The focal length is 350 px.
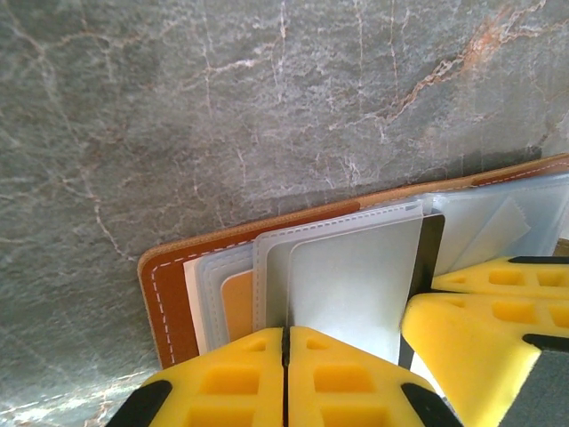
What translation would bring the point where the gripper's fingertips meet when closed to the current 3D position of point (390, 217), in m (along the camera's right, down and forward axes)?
(0.031, -0.034, 0.007)

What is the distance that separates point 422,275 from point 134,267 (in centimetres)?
8.8

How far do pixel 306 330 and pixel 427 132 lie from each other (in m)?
0.065

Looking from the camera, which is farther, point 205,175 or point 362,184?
point 362,184

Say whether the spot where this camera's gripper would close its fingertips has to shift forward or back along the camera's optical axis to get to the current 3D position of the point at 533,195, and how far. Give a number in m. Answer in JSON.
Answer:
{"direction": "forward", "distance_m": 0.034}

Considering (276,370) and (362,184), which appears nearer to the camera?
(276,370)

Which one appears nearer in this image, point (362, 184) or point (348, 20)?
point (348, 20)

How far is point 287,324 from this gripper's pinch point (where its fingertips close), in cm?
0.5

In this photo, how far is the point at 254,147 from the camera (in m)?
0.077

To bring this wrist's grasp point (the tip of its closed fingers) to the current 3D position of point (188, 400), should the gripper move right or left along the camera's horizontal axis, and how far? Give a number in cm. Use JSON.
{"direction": "left", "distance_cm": 1.6}

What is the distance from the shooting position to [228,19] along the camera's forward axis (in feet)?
0.211

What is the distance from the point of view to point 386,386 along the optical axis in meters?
0.062

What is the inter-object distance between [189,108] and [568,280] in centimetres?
12.0

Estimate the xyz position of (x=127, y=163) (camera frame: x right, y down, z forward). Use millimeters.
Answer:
(-29, -10, 66)

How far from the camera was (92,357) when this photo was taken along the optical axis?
7.9cm

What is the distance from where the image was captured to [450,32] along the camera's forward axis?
90 millimetres

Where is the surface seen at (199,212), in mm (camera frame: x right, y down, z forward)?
(-18, 0, 77)

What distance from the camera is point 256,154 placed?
7.8 cm

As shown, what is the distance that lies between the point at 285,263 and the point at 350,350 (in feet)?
0.084

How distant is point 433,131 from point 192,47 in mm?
72

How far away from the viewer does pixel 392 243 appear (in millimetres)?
104

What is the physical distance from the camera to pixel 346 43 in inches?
3.04

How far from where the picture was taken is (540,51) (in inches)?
4.29

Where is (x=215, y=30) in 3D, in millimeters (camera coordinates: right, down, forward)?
(-12, -34, 64)
